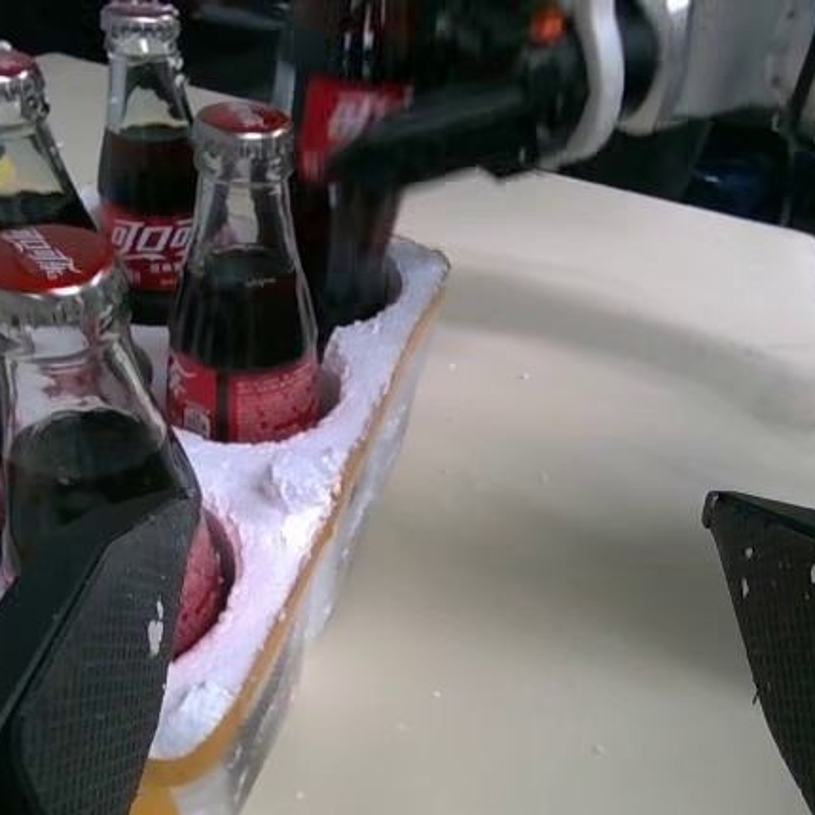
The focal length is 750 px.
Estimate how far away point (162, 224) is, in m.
0.303
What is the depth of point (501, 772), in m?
0.257
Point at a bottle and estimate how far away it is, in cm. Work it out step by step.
Location: (243, 332)
Edge pixels: (184, 271), (302, 271)
Apparent size = 302 − 184 = 118 px
True size ≈ 3.5 cm
Distance from the camera = focal length × true size ÷ apparent size = 750 × 3.5 ÷ 118 = 22.2 cm
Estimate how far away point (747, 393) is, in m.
0.453
